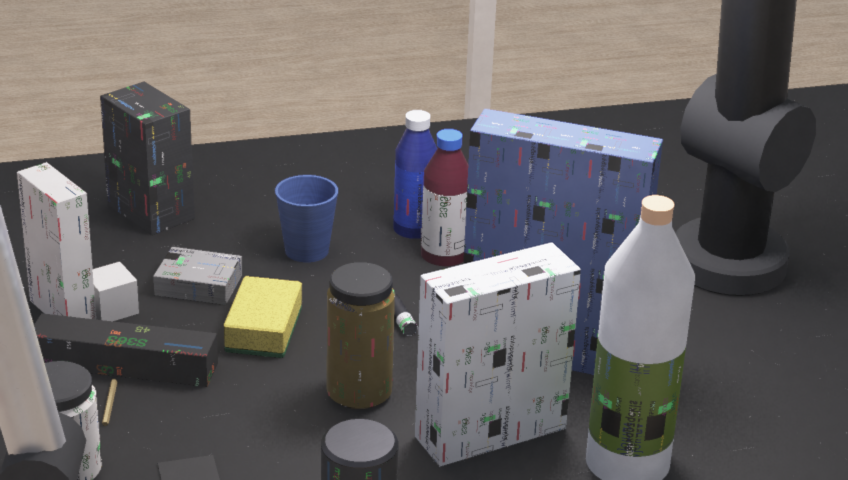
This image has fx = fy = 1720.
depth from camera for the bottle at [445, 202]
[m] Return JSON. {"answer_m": 2.08}
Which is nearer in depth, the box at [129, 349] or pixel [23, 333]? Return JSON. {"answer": "pixel [23, 333]"}
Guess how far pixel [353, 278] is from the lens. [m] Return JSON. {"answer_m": 1.81}
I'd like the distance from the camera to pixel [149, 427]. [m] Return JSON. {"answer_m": 1.83}
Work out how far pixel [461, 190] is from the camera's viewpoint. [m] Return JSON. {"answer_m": 2.07}
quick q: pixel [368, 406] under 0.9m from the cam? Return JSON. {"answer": false}
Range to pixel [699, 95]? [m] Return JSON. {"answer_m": 2.04}
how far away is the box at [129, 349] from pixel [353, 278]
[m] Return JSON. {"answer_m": 0.27}
